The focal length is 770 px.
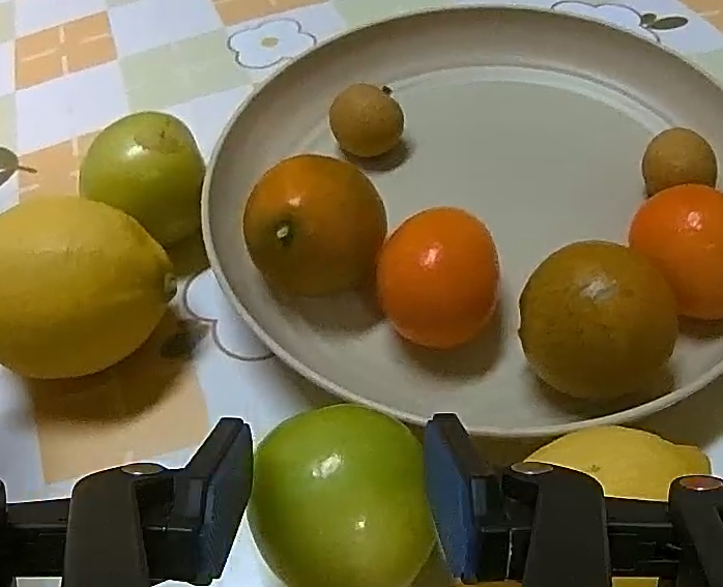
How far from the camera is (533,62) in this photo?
306 millimetres

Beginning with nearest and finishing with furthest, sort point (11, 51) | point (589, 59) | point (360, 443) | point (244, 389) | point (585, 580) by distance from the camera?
point (585, 580) → point (360, 443) → point (244, 389) → point (589, 59) → point (11, 51)

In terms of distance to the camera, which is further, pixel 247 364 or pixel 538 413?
pixel 247 364

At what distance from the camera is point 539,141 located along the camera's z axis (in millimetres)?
285

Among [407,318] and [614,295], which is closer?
[614,295]

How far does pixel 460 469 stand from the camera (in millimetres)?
115

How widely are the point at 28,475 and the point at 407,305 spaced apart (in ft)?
0.42

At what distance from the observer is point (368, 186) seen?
231 millimetres

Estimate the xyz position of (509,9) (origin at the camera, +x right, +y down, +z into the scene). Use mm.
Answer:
(62, -118, 305)

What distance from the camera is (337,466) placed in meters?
0.17

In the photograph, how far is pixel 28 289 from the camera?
206 mm

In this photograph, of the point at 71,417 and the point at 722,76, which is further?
the point at 722,76

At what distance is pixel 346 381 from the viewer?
22.3 cm

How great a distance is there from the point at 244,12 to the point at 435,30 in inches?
4.63

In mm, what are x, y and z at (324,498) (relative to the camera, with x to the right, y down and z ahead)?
(-8, 45, 167)

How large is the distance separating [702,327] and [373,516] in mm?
121

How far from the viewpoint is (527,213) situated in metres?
0.27

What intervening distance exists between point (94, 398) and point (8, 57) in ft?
0.77

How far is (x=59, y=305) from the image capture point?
0.678 feet

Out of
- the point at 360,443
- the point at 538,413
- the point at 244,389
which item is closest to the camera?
the point at 360,443

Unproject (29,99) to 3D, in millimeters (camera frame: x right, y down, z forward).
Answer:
(-162, -94, 345)

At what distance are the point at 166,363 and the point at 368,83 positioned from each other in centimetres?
14.1

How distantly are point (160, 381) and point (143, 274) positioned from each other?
1.53 inches
